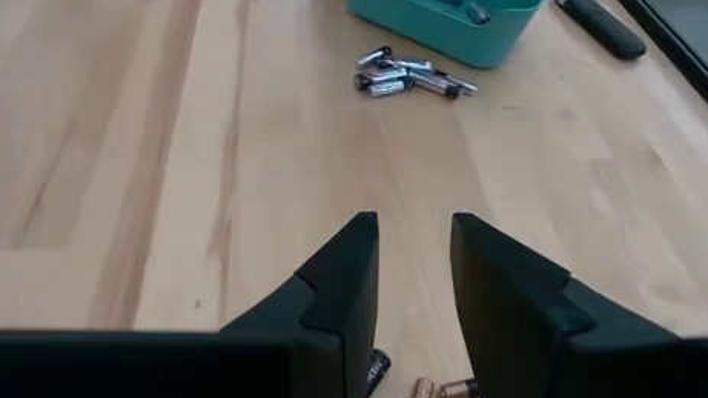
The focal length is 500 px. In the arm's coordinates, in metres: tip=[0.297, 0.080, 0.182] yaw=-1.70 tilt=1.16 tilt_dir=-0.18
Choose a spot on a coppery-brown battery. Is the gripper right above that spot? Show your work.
Coppery-brown battery: at (456, 392)
Spot straight below the gripper: below the image
Error right in the image ~ 0.061 m
Error up in the image ~ 0.036 m
Image right, in the arm's axes = (cos(yaw), sin(yaw)) = (cos(-1.70), sin(-1.70)) = (-0.129, -0.992)
Image up, in the arm's axes = (-sin(yaw), cos(yaw)) = (0.992, -0.129)
Move = error right * image right + error up * image up = 0.061 * (-0.129, -0.992) + 0.036 * (0.992, -0.129) = (0.028, -0.065) m
Target = tip + move = (0.297, 0.080) + (0.028, -0.065) = (0.325, 0.015) m
Length of the move = sqrt(0.028**2 + (-0.065)**2) = 0.071 m
Lined up (within 0.02 m)? 0.071 >= 0.02, so no
